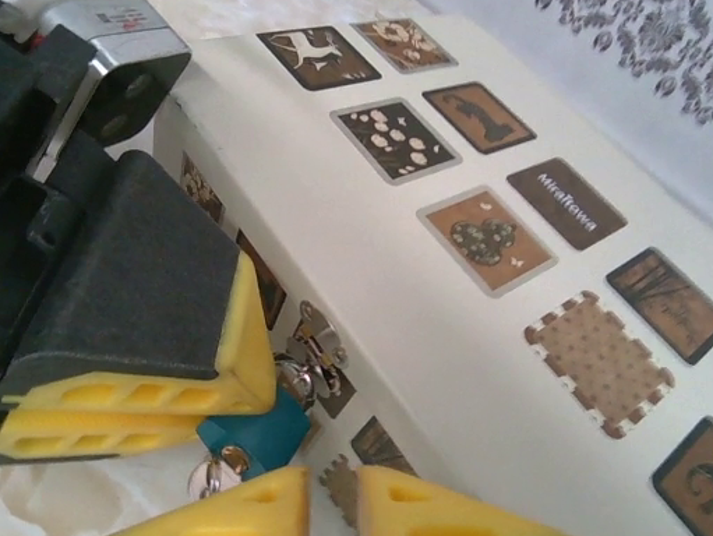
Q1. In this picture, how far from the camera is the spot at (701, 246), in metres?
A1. About 0.225 metres from the camera.

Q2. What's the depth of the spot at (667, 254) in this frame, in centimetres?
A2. 21.3 centimetres, roughly.

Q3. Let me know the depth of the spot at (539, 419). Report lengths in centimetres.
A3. Depth: 14.7 centimetres.

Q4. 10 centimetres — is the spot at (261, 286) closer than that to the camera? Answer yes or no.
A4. No

